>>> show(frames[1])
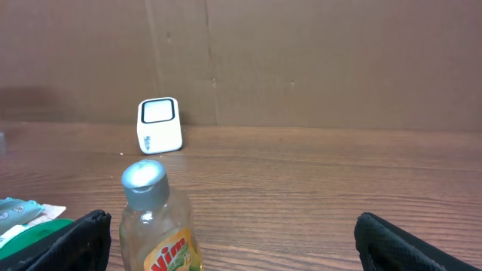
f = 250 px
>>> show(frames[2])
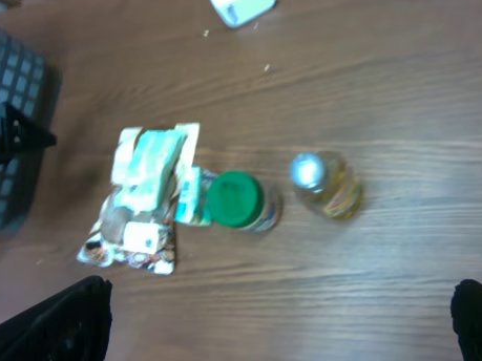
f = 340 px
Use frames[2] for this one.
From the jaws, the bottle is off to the right as seen in the photo.
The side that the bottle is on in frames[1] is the left.
